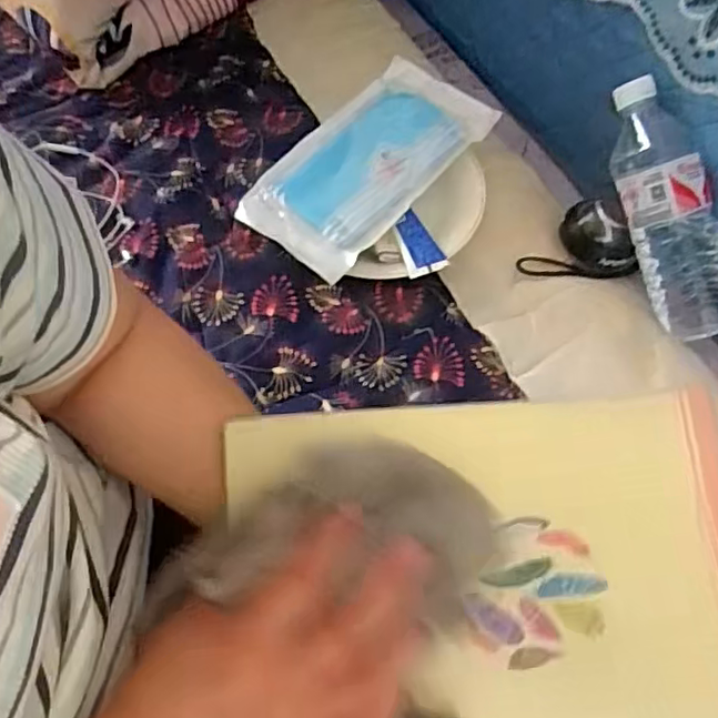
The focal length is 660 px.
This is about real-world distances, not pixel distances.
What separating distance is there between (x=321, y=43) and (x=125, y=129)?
0.257 m

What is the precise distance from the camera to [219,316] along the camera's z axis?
0.607 metres

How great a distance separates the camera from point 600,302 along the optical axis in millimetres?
608

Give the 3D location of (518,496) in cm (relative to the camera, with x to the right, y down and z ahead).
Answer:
(8.0, 7.0, 33.1)

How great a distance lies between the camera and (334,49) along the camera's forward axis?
31.42 inches

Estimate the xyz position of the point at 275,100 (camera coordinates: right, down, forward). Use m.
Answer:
(-0.094, -0.287, 0.747)

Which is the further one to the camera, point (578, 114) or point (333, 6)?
point (333, 6)

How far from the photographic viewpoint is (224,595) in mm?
281

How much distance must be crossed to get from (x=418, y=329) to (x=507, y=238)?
0.423 ft

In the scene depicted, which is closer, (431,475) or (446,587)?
(446,587)

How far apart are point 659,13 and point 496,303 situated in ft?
0.877

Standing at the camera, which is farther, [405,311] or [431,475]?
[405,311]

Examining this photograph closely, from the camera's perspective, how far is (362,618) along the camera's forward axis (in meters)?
0.276

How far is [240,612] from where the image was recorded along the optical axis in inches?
10.84

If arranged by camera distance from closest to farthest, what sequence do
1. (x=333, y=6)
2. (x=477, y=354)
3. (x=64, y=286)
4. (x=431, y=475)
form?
(x=64, y=286) < (x=431, y=475) < (x=477, y=354) < (x=333, y=6)

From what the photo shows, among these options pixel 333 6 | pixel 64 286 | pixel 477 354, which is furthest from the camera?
pixel 333 6

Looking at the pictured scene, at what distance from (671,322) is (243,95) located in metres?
0.517

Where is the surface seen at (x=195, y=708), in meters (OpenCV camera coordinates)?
(-0.068, 0.145, 0.268)

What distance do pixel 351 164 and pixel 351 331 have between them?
0.164 meters

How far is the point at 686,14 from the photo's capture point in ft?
1.757

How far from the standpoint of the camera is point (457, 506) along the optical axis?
0.323 metres

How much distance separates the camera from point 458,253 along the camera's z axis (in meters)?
0.624

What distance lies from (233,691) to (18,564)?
0.112 meters
